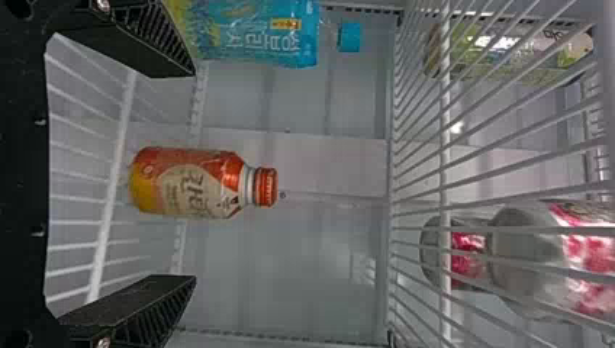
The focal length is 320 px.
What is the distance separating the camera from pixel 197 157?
286 millimetres

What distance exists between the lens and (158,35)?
5.72 inches

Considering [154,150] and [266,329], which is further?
[266,329]

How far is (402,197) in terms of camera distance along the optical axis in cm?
43.2

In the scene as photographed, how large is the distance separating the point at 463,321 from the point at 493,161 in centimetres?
22.4

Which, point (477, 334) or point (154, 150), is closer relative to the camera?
point (154, 150)

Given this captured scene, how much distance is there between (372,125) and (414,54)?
0.123 metres

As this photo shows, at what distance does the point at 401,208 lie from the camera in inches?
17.08

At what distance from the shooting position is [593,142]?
0.397ft

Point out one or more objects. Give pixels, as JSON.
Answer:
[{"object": "clear bottle", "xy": [528, 261]}]

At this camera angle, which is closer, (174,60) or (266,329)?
(174,60)

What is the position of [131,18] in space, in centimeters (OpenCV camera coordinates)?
(-7.4, -6.3, 12.7)

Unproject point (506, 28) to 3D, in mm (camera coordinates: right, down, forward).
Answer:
(116, -86, 186)

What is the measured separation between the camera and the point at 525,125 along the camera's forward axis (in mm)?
477

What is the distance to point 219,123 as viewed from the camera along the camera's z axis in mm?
469

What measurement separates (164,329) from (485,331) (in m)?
0.432

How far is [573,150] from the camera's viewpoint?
131 mm

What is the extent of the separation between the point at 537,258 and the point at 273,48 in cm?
27.5
